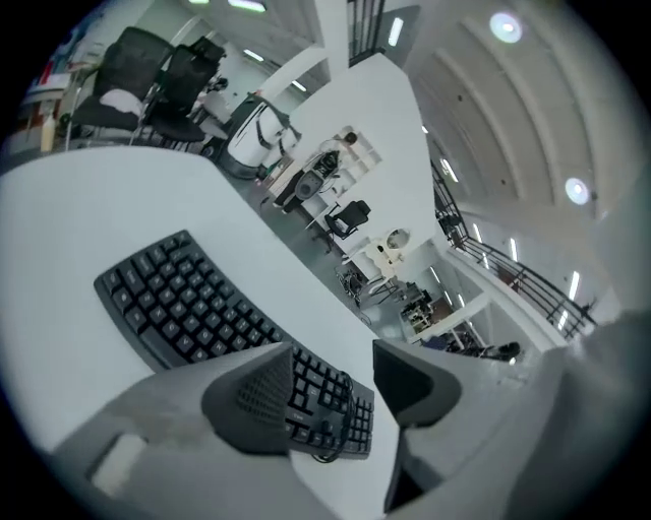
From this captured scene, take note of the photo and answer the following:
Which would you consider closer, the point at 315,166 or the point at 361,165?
the point at 315,166

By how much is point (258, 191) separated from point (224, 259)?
90.79 inches

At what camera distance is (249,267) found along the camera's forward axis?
0.976ft

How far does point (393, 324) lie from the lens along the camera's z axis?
3.473m

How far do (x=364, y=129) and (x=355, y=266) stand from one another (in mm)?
2825

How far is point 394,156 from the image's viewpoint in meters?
2.410

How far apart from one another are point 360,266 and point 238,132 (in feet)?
10.649

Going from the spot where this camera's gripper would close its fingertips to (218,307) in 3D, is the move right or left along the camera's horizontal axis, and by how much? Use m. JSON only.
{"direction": "left", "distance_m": 0.152}

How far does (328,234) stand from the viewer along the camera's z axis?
2875 millimetres

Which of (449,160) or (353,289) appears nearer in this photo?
(353,289)

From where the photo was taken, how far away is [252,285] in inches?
11.04

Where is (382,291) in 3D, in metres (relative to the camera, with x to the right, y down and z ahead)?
(1.151, 0.606, 3.199)

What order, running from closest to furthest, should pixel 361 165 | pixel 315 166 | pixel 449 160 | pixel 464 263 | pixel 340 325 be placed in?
1. pixel 340 325
2. pixel 315 166
3. pixel 361 165
4. pixel 464 263
5. pixel 449 160

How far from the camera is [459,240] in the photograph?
400.1 centimetres

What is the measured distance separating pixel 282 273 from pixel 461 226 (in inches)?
226.18

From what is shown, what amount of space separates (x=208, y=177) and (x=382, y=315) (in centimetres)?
358.7

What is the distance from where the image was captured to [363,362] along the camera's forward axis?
395 millimetres

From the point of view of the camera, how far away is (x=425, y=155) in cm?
233.4

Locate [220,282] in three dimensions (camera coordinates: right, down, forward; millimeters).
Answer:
(-156, 27, 190)

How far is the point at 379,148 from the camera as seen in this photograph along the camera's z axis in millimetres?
2363

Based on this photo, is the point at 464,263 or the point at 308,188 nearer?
the point at 308,188

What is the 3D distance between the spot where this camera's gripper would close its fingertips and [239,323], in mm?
146

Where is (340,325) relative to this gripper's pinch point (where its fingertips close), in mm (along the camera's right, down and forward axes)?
(22, 125, 316)

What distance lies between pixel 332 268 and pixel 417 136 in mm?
3021

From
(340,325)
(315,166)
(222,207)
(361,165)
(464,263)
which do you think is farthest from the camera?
(464,263)

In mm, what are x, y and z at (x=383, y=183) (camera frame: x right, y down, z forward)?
(1041, -1562, 2661)

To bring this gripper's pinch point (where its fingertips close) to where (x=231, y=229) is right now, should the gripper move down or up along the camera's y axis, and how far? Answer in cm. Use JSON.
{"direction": "up", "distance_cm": 13.3}
